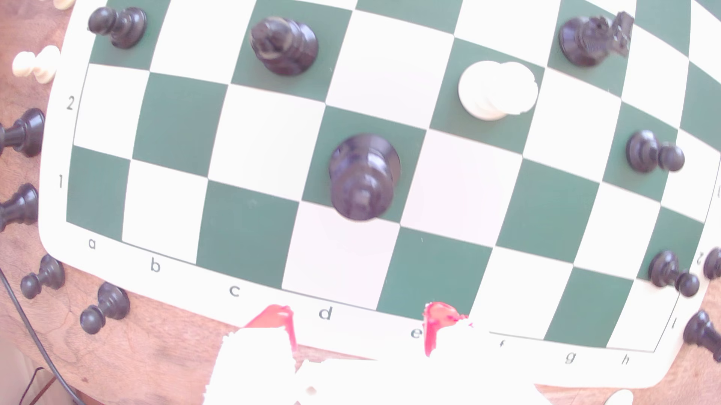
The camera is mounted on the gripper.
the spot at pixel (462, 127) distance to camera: 15 centimetres
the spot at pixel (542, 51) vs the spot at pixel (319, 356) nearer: the spot at pixel (542, 51)
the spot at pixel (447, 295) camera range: 17 centimetres
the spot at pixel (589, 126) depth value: 15 centimetres
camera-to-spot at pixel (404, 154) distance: 16 centimetres
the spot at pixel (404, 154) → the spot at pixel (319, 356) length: 9 centimetres
